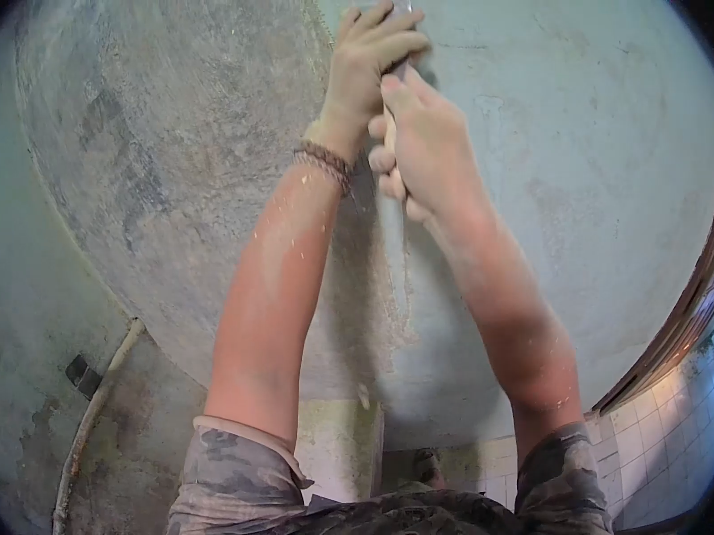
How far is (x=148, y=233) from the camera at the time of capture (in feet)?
1.237

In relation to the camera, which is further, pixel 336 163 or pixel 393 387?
pixel 393 387

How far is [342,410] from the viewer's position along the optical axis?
0.702 m

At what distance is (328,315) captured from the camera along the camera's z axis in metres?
0.476

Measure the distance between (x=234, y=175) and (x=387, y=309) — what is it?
12.46 inches

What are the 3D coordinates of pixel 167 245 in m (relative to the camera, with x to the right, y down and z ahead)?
(-0.327, -0.040, 0.392)

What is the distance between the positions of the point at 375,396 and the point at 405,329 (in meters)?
0.304

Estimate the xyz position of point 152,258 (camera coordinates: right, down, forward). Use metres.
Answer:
(-0.388, -0.019, 0.416)

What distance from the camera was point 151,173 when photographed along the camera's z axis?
30.6 centimetres

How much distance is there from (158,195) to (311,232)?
308mm

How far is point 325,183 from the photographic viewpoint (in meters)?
0.209

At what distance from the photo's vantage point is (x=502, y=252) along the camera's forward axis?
0.152 meters

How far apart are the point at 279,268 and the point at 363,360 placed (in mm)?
426

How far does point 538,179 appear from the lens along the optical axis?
0.944ft

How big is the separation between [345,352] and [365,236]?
28.4cm

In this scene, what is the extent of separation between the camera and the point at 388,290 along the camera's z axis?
0.428 metres

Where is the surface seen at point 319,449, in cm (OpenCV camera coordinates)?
(-9.7, 49.5, 62.4)

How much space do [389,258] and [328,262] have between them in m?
0.088

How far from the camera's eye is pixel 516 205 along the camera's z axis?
0.313m
